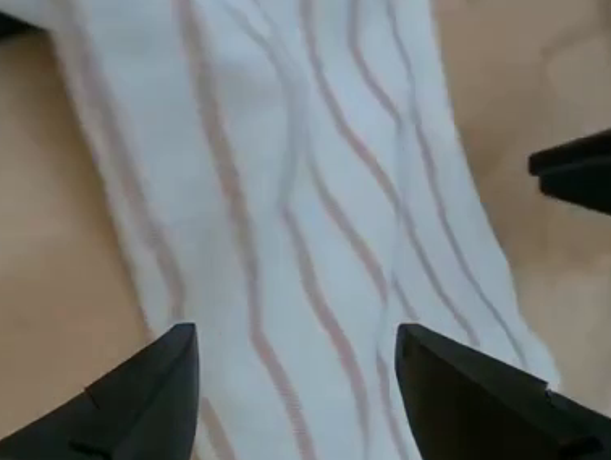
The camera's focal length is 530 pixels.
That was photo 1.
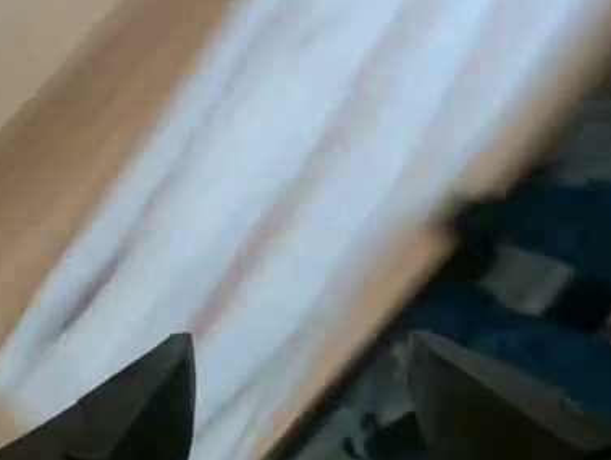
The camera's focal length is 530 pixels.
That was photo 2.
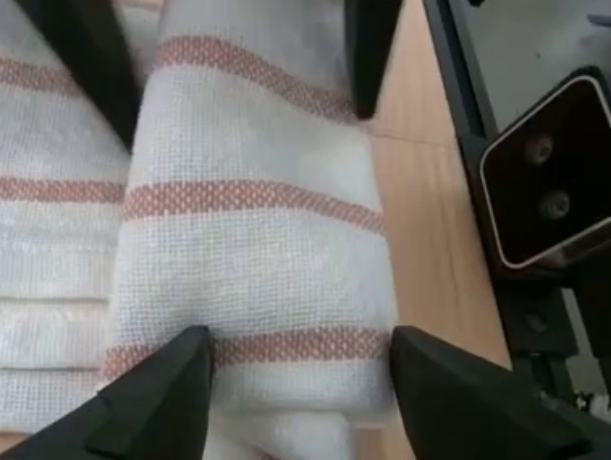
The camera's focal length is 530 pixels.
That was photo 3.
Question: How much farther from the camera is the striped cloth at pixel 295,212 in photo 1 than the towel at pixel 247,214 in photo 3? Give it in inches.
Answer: 4.4

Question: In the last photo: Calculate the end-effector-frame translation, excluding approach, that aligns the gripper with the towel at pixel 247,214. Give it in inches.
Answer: left by 0.4 / up by 1.1

